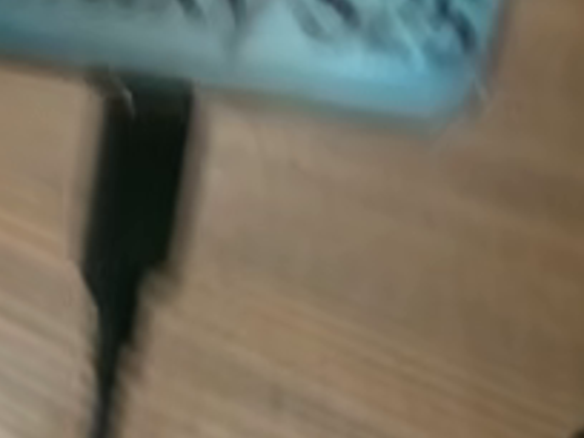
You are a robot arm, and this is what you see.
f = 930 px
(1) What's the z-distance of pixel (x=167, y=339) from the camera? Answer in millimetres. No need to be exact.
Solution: about 325 mm
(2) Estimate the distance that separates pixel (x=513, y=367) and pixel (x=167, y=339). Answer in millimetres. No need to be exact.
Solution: about 117 mm
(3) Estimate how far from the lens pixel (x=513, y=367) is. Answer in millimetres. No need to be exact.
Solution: about 279 mm
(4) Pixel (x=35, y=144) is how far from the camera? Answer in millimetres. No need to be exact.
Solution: about 346 mm
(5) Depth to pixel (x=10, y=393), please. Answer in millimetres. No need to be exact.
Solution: about 353 mm
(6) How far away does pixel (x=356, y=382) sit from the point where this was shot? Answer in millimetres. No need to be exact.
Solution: about 298 mm
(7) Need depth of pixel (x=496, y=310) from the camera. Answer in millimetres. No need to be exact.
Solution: about 280 mm
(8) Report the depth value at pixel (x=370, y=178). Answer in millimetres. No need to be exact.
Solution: about 294 mm
